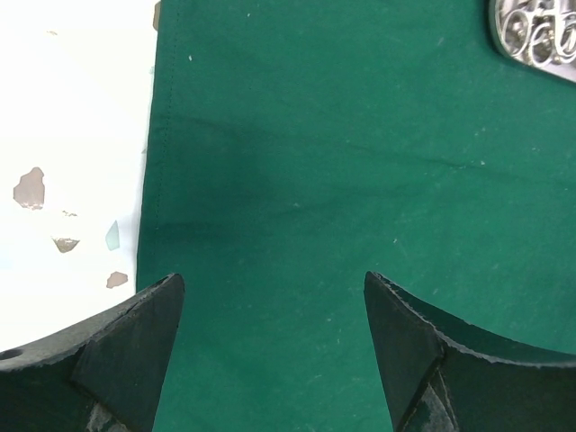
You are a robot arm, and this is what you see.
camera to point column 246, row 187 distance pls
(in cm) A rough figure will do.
Roughly 19cm.
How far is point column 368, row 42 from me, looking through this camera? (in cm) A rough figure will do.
Looks like 19cm.
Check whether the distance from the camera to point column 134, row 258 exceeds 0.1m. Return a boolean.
True
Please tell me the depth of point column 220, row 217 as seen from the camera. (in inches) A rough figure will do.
I'd estimate 7in.
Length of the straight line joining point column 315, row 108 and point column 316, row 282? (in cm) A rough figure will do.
Straight line: 11cm.
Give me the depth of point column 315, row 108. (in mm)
About 193mm from the camera.
